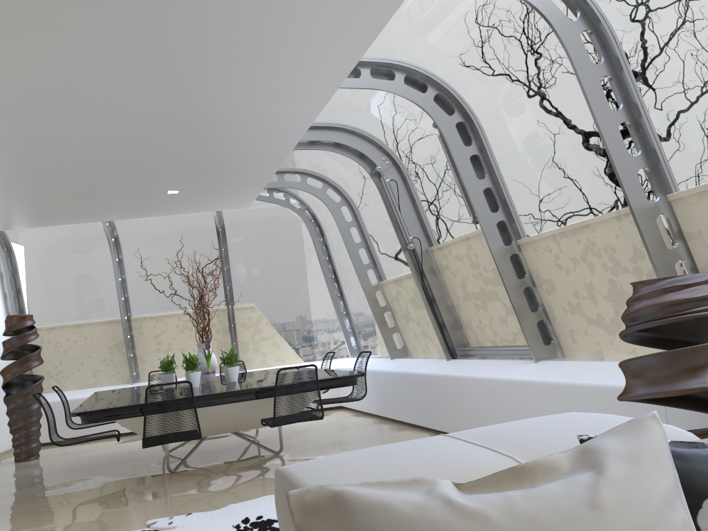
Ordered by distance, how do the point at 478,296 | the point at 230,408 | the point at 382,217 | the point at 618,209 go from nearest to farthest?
the point at 618,209 < the point at 230,408 < the point at 478,296 < the point at 382,217

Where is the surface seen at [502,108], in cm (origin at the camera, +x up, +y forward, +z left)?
(121, 475, -115)

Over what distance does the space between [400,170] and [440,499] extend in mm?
5773

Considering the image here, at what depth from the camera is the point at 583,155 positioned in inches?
165

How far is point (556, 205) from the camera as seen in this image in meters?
4.61

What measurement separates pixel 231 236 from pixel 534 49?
6.07 meters

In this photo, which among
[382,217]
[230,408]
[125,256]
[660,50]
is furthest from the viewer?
[125,256]

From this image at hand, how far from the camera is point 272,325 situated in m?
9.62

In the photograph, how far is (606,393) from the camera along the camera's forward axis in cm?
392

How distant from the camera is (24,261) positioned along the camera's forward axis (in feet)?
29.6

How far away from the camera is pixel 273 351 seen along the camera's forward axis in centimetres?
963

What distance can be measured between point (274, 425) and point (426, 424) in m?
2.07

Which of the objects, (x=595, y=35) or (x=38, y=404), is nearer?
(x=595, y=35)

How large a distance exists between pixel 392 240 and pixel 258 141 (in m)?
2.44

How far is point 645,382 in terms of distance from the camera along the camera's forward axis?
268 centimetres

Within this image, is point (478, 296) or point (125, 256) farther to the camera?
point (125, 256)

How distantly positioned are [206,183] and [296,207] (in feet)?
8.68

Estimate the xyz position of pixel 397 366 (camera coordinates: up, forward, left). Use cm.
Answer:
(-120, 734, -53)

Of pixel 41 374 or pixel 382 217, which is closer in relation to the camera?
pixel 382 217

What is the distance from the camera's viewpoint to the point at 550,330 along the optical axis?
5.10m

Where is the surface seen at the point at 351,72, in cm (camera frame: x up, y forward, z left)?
(154, 492, 2)

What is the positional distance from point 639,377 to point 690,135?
5.07ft

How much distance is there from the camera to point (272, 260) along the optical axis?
9448mm
